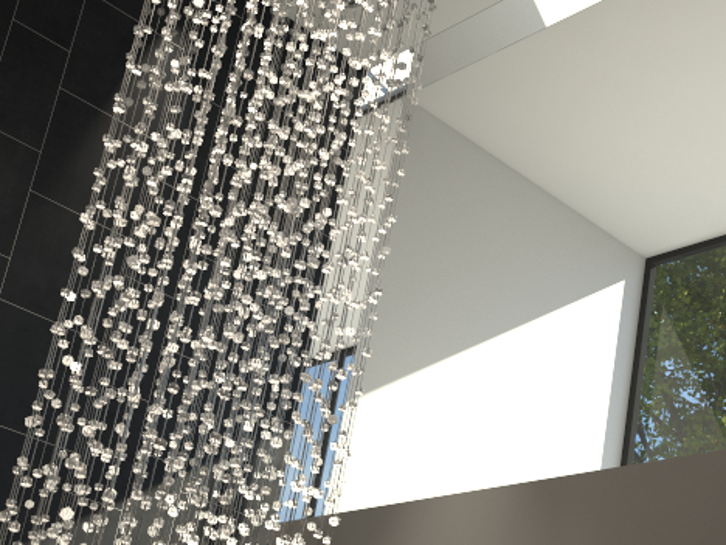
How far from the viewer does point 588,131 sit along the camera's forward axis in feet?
26.9

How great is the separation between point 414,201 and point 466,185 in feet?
1.53

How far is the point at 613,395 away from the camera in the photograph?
890 centimetres

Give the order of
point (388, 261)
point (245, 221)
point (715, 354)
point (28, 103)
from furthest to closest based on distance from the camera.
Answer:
point (715, 354) > point (388, 261) > point (245, 221) > point (28, 103)

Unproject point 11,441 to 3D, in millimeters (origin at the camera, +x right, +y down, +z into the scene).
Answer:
(-1563, 772, 6164)

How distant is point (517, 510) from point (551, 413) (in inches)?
100

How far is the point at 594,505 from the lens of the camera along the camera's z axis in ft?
18.4

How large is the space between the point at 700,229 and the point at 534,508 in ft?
12.0

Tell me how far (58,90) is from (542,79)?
2.70m

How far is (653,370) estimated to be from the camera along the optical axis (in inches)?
353

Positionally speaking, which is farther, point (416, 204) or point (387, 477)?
point (416, 204)

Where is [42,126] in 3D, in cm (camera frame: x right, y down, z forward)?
(-148, -66, 667)

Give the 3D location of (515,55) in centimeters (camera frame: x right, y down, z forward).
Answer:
(87, -120, 768)

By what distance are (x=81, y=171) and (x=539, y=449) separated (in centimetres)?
329

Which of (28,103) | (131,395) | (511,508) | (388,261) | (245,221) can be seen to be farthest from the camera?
(388,261)

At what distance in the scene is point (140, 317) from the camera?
5351 millimetres

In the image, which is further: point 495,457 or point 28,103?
point 495,457

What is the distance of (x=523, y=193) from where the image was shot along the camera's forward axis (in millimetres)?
8767

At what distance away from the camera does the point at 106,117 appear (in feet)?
22.7

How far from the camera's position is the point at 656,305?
362 inches

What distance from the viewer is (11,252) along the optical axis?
6405 mm

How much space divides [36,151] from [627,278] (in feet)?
14.1
